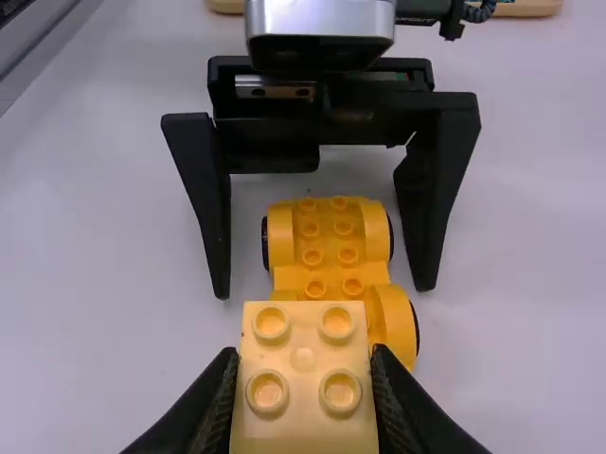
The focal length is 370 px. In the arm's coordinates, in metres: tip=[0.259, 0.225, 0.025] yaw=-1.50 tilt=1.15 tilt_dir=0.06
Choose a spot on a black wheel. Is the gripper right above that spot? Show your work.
Black wheel: pixel (263, 222)
Where the gripper would land: (306, 367)
Error right in the picture ≈ -0.019 m
Error up in the picture ≈ 0.083 m
Picture right, in the arm's axes = (cos(yaw), sin(yaw)) = (cos(-1.50), sin(-1.50)) = (0.071, -0.997)
Picture up, in the arm's axes = (-sin(yaw), cos(yaw)) = (0.997, 0.071)
Move = error right · picture right + error up · picture up = -0.019 · (0.071, -0.997) + 0.083 · (0.997, 0.071) = (0.081, 0.025) m
New position = tip + move = (0.259, 0.225) + (0.081, 0.025) = (0.340, 0.250) m
Length of the move = √(0.081² + 0.025²) = 0.085 m
Lined up (within 0.02 m)? 0.085 ≥ 0.02, so no
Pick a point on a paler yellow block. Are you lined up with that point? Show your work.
Paler yellow block: pixel (304, 392)
Where the gripper would land: (306, 367)
Error right in the picture ≈ -0.001 m
Error up in the picture ≈ -0.008 m
Picture right, in the arm's axes = (cos(yaw), sin(yaw)) = (cos(-1.50), sin(-1.50)) = (0.071, -0.997)
Picture up, in the arm's axes = (-sin(yaw), cos(yaw)) = (0.997, 0.071)
Move = error right · picture right + error up · picture up = -0.001 · (0.071, -0.997) + (-0.008) · (0.997, 0.071) = (-0.008, 0.000) m
New position = tip + move = (0.259, 0.225) + (-0.008, 0.000) = (0.251, 0.225) m
Length of the move = √((-0.008)² + 0.000²) = 0.008 m
Lined up (within 0.02 m)? 0.008 < 0.02, so yes
